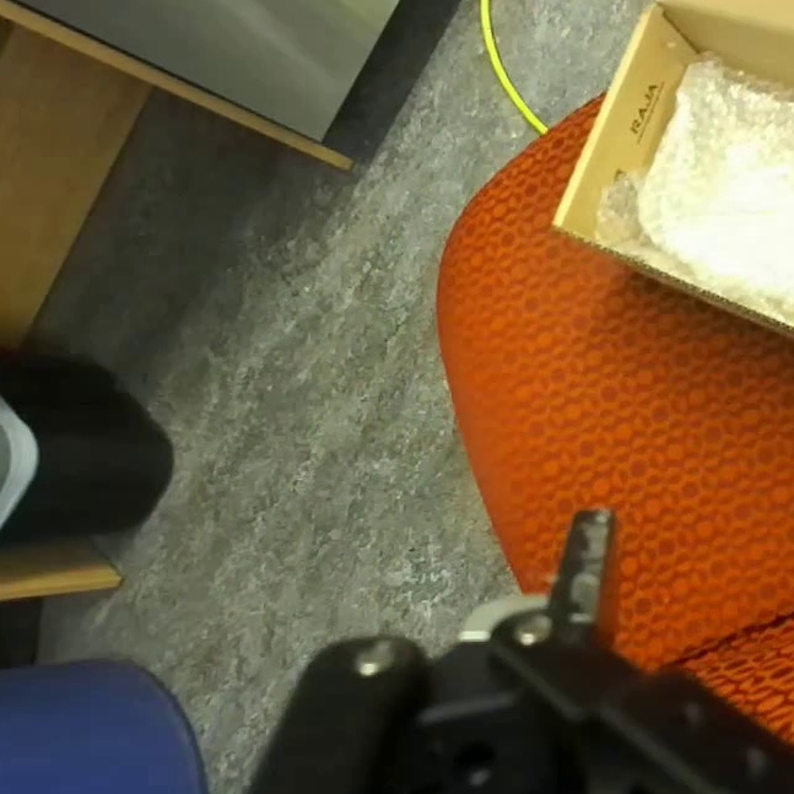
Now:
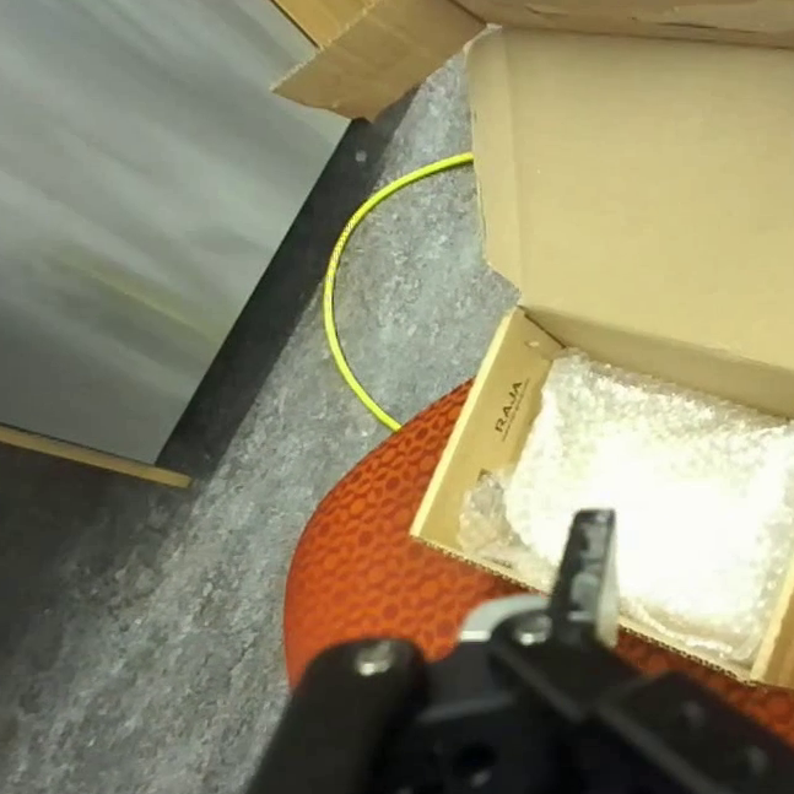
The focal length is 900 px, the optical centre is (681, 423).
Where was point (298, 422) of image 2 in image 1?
[452, 117]
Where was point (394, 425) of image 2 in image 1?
[542, 128]
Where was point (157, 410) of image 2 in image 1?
[323, 90]
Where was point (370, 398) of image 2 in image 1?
[520, 99]
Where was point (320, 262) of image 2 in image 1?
out of view
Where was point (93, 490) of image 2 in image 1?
[267, 163]
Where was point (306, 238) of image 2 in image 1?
out of view
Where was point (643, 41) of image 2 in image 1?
out of view
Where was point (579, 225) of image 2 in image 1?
out of view
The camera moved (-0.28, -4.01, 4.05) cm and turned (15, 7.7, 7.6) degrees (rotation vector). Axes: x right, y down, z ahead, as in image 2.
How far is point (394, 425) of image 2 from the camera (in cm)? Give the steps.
Same point in image 1: (542, 128)
Lens distortion: small
Corrected for the turn = (542, 128) rotated by (-15, -7.7, -7.6) degrees = (402, 396)
Disparity in y = 396 - 425 = -29 px
Pixels from centre = 396 - 423 = -27 px
Depth = (focal length * move down - pixels from centre * move ahead) / disparity = (900 * (-4.01) - (-27) * 4.05) / (-29) = (-3609 - (-109.35)) / (-29) = -3499.65 / (-29) = 120.7 cm
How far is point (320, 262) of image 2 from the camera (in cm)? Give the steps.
Same point in image 1: out of view, so can't triangulate
Depth by eye: about 136.6 cm
